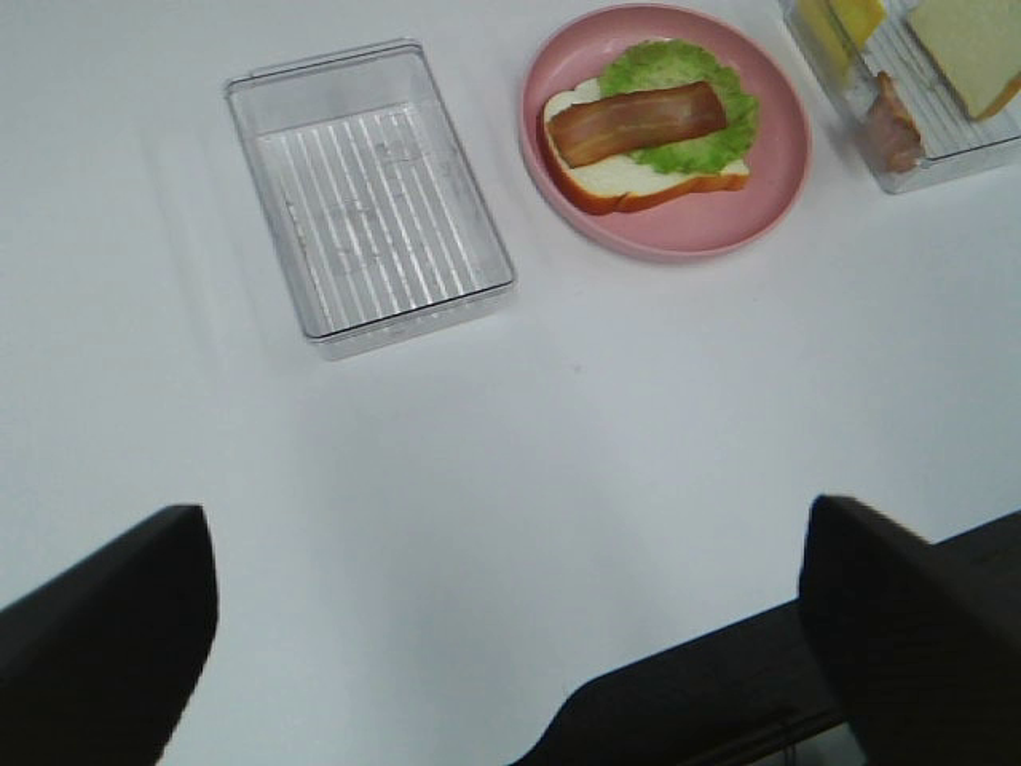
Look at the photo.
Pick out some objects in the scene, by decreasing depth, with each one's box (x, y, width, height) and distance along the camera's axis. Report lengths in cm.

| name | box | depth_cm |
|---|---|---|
| clear plastic tray | [780, 0, 241, 193] | 61.2 |
| bread slice | [908, 0, 113, 120] | 59.7 |
| green lettuce leaf | [598, 40, 161, 134] | 57.1 |
| pink plate | [518, 5, 294, 255] | 55.5 |
| bread slice | [539, 78, 211, 137] | 53.8 |
| bacon strip | [549, 81, 178, 87] | 53.8 |
| clear plastic tray | [227, 40, 287, 319] | 53.1 |

